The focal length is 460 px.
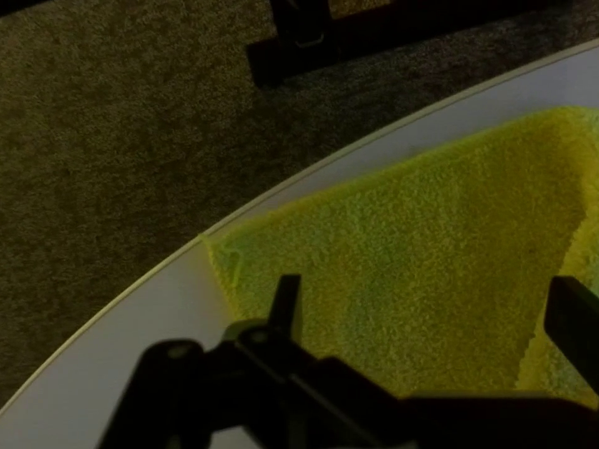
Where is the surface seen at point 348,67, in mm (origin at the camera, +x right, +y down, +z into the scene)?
(97, -311, 899)

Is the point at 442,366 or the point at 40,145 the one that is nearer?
the point at 442,366

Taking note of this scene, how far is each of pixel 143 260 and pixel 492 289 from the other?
1.023 meters

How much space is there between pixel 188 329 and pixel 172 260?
0.034m

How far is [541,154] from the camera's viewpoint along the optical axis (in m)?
0.168

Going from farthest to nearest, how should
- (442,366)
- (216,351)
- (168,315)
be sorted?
1. (168,315)
2. (442,366)
3. (216,351)

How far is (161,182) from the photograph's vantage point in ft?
3.452

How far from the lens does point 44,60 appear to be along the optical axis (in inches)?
41.99

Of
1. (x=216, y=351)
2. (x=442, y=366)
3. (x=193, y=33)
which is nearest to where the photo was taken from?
(x=216, y=351)

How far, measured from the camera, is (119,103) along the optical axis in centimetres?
104.2

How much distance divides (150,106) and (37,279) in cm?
52.3

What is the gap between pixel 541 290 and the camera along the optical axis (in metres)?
0.179

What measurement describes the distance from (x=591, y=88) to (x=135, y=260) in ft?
3.519

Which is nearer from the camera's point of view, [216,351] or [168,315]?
[216,351]

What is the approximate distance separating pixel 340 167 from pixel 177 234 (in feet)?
3.053

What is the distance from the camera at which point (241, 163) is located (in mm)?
1000

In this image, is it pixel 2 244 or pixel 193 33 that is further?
pixel 2 244

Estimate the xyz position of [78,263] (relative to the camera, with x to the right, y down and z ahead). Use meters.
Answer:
(-0.523, 0.093, 1.142)

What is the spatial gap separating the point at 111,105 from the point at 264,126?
35.2 cm

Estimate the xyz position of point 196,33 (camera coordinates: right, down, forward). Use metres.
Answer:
(-0.210, -0.395, 0.970)

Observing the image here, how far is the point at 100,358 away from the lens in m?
0.235

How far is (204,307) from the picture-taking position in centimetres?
21.7

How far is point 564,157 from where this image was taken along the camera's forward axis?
0.165m
